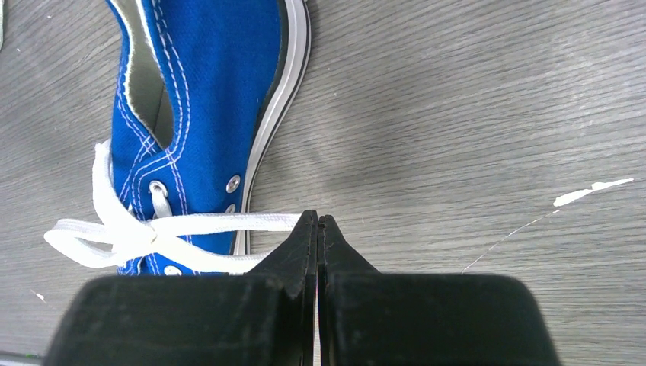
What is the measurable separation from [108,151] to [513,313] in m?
0.166

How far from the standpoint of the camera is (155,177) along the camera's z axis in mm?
140

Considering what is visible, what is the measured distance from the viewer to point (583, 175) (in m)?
0.133

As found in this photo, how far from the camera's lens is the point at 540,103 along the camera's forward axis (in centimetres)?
12.8

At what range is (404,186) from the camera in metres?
0.161

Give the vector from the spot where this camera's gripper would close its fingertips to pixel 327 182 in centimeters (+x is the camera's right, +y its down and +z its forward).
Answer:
(0.4, -1.8, 2.7)

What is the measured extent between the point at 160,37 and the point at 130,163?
0.243 feet

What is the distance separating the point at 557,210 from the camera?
0.464 ft

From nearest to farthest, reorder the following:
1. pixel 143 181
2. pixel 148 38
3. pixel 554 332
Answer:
pixel 148 38 < pixel 143 181 < pixel 554 332

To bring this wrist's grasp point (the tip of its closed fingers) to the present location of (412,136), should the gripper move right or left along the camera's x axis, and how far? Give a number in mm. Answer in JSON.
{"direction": "right", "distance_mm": 43}

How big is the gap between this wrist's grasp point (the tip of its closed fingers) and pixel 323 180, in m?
0.033

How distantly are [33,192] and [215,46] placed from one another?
288mm

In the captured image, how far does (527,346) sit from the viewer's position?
0.030 meters

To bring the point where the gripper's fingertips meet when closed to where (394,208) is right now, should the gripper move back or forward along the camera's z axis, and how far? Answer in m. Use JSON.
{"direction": "forward", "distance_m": 0.019}

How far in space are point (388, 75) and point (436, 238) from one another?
0.084 metres

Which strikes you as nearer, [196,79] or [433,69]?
[196,79]

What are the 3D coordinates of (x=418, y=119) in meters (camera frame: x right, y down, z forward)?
(0.042, -0.029, 0.147)

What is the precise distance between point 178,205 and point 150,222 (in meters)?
0.014

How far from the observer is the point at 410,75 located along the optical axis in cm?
14.1

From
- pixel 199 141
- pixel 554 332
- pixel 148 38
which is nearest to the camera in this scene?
pixel 148 38

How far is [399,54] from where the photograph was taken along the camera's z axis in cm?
13.9

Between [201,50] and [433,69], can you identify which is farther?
[433,69]

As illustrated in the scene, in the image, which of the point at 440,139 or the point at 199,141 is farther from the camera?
the point at 440,139

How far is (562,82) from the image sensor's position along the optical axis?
0.404 ft

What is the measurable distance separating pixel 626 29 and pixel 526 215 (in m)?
0.076

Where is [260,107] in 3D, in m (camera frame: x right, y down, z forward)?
(-0.027, -0.032, 0.135)

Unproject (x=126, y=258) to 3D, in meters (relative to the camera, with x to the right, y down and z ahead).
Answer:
(-0.094, 0.035, 0.155)
